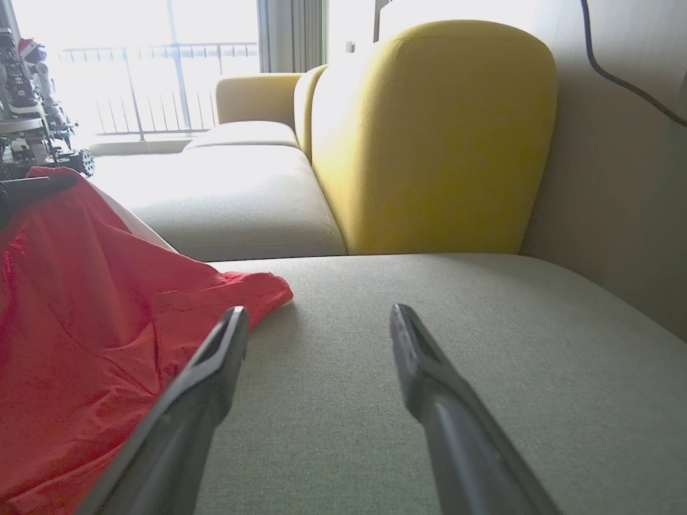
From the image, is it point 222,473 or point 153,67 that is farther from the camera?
point 153,67

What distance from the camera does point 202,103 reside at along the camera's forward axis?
3211 mm

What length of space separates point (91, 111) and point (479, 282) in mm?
3885

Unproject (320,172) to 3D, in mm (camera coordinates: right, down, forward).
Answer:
(-65, -243, 1021)

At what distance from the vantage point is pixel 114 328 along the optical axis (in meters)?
0.273

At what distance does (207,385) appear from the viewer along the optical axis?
0.250 ft

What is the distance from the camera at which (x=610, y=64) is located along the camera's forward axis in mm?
453

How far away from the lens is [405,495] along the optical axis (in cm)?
20.5

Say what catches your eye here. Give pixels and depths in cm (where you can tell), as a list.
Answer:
- balcony railing (169, 51): 299.0 cm
- tall window (141, 29)
- plain wall (627, 179): 44.5 cm
- long grey sofa (332, 382): 27.2 cm
- yellow cushion (434, 136): 53.1 cm
- curtain (292, 31): 296.9 cm

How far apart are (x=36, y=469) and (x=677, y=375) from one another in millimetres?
470

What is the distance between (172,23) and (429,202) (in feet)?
11.251

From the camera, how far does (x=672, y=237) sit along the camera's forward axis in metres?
0.454

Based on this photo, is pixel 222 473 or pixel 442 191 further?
pixel 442 191

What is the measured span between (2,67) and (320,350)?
2.967 m

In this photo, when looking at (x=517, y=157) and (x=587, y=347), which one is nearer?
(x=587, y=347)

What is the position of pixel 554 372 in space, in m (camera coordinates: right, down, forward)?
(0.171, 0.093, 0.301)

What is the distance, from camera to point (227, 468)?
0.682ft

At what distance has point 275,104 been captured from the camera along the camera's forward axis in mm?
2403
